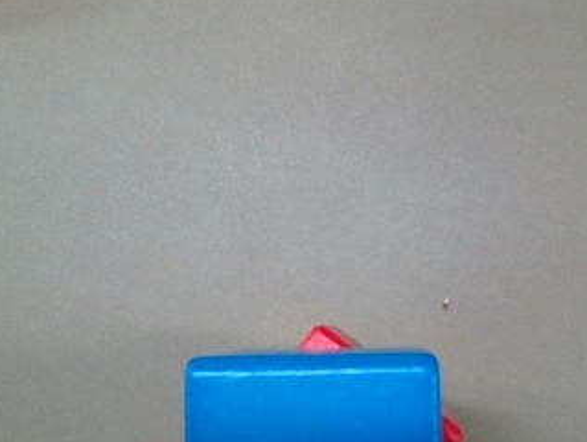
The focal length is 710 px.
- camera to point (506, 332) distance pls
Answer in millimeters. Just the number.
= 275
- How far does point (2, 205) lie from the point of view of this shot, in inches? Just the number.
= 12.3
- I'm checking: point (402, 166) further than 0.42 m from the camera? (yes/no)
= No.
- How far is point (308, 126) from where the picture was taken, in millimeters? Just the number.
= 300
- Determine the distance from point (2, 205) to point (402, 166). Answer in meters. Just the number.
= 0.168
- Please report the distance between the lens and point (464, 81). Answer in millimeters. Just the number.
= 293
